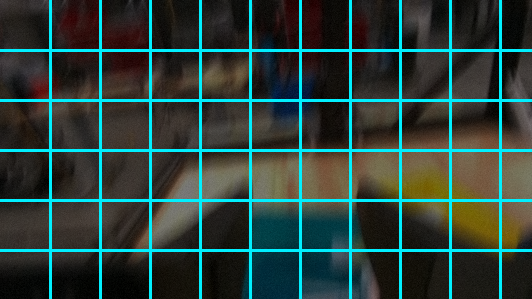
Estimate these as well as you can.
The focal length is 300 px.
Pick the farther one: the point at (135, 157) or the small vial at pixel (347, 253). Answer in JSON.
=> {"answer": "point at (135, 157)"}
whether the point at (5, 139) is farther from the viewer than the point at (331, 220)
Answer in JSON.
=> {"answer": true}
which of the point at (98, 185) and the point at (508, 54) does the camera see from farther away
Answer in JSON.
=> {"answer": "point at (98, 185)"}
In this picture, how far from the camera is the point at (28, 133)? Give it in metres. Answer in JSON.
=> {"answer_m": 2.23}
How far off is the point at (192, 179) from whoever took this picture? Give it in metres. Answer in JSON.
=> {"answer_m": 0.65}
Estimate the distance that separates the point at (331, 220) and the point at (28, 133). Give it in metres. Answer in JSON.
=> {"answer_m": 2.62}
